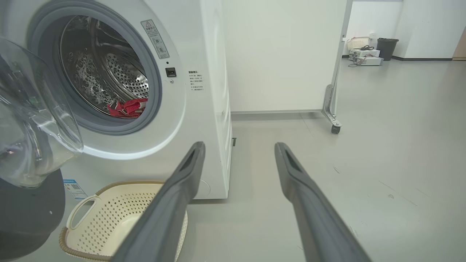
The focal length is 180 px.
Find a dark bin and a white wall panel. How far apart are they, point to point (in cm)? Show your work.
Dark bin: pixel (387, 47), depth ≈ 315.0 cm
White wall panel: pixel (284, 54), depth ≈ 98.0 cm
Difference in the image plane ≈ 290.0 cm
Depth difference = 315.0 - 98.0 = 217.0 cm
Total distance = sqrt(difference in the image plane^2 + depth difference^2) = sqrt(290.0^2 + 217.0^2) = 362.2 cm
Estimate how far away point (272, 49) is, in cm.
96.6
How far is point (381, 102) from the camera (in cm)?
142.6
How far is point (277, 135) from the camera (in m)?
1.05
